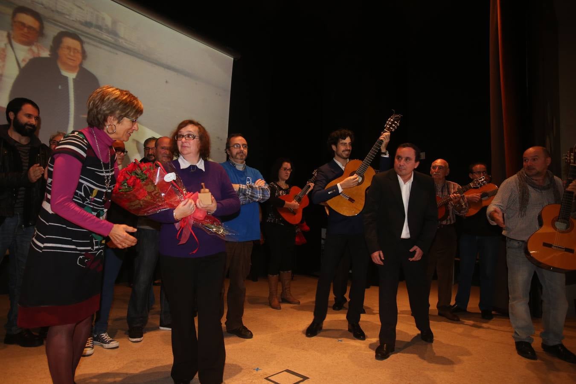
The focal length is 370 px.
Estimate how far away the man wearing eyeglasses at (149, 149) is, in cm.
363.1
